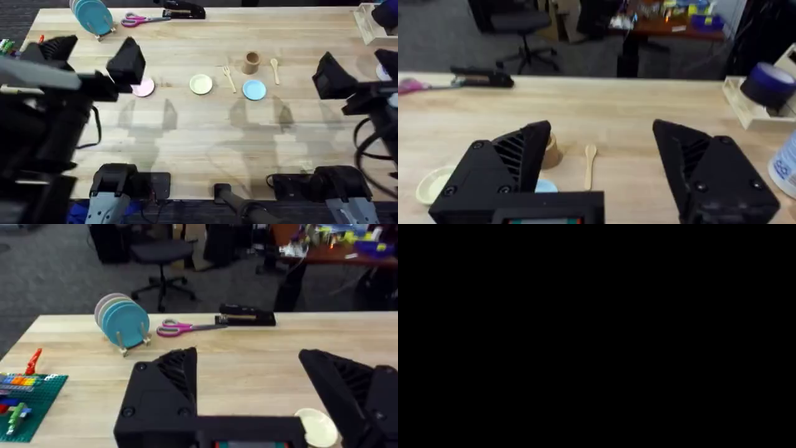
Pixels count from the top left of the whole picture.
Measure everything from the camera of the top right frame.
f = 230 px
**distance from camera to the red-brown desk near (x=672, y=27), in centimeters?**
136.1 centimeters

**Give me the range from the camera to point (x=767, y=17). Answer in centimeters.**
186.9 centimeters

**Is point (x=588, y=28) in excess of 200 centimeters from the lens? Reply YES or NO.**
YES

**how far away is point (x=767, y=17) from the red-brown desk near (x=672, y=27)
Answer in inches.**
43.6 inches

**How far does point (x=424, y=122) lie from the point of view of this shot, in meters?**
0.564 meters

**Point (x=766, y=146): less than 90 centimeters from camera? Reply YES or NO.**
YES

